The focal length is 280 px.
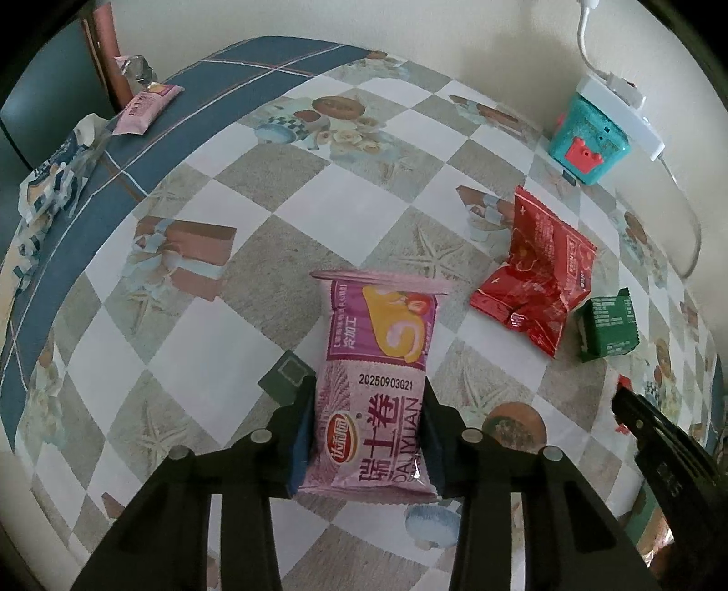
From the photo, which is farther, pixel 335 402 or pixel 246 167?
pixel 246 167

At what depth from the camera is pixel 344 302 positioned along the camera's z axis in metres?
0.11

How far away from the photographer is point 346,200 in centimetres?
17.3

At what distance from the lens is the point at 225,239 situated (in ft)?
0.51

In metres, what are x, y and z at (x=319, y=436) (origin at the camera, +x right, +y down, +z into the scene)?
(-0.016, 0.045, 0.093)

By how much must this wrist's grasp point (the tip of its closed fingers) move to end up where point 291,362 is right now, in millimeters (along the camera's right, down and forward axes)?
(-36, -9, 7)

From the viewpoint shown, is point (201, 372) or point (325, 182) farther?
point (325, 182)

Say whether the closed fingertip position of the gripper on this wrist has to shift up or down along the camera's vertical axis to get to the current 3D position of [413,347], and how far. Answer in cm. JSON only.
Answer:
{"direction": "up", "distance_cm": 2.2}

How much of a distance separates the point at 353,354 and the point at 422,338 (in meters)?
0.03

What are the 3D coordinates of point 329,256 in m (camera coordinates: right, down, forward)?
(-0.019, -0.033, 0.158)

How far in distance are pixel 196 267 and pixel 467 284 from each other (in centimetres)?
16.7

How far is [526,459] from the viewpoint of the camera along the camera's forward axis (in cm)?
6.8

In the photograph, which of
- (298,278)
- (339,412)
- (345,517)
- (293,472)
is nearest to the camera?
(293,472)

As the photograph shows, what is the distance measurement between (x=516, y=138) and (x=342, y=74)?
0.21 metres

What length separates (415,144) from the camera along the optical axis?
0.660 ft

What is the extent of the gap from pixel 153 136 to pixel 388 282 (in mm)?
299

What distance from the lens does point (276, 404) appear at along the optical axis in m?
0.13

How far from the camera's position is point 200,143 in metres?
0.18

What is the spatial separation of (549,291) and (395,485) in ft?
0.40

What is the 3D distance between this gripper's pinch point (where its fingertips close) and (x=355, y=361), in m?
0.04

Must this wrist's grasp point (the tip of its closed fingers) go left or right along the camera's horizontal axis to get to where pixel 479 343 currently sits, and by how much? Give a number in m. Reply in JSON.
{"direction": "right", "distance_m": 0.068}

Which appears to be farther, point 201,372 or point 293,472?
point 201,372

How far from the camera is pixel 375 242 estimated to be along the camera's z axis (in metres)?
0.16

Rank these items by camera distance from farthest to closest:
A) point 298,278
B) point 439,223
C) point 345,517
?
point 439,223, point 298,278, point 345,517

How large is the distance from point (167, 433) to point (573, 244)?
258 millimetres

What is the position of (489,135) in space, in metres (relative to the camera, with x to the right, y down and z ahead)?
(0.131, -0.183, 0.225)

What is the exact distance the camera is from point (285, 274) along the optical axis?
0.15 m
